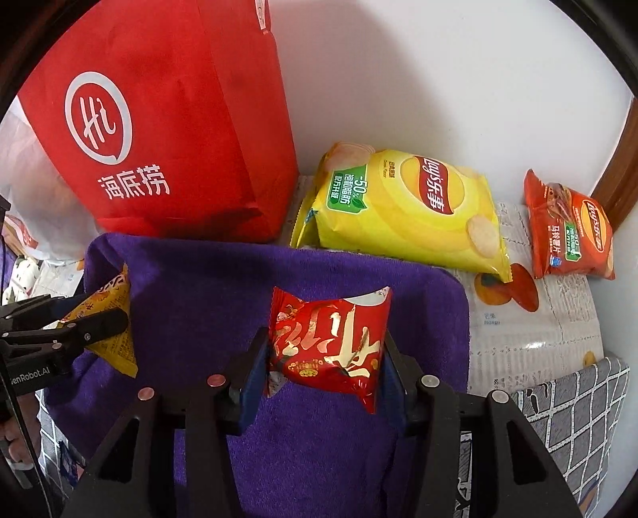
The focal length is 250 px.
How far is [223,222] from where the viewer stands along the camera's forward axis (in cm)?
16.7

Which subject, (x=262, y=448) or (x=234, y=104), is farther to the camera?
(x=262, y=448)

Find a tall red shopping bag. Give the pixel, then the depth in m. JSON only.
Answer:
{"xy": [179, 139], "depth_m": 0.107}

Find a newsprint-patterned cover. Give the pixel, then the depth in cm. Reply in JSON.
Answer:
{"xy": [530, 331], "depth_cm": 15.5}

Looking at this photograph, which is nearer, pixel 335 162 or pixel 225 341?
pixel 225 341

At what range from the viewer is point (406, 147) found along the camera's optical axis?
8.94 inches

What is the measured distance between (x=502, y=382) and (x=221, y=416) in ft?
0.595

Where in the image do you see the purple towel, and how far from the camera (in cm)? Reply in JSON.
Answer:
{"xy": [199, 287], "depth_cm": 18.0}

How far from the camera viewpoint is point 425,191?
176mm

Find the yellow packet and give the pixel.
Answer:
(113, 342)

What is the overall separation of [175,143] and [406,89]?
20.3 cm

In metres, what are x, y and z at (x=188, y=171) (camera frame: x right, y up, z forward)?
(-0.085, 0.062, 0.128)

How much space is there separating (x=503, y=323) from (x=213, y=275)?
0.792ft

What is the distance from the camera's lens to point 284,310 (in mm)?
110

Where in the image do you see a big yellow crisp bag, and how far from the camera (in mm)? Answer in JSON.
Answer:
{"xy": [410, 211], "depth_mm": 170}

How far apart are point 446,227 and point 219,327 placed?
0.605 feet

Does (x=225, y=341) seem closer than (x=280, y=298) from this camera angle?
No

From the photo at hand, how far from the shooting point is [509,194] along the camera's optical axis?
23.9 cm

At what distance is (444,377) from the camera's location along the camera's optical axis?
0.119 m

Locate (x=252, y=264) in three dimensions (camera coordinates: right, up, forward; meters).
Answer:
(-0.050, 0.005, 0.169)

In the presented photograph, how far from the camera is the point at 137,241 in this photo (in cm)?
17.9

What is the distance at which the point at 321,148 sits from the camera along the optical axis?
0.790ft
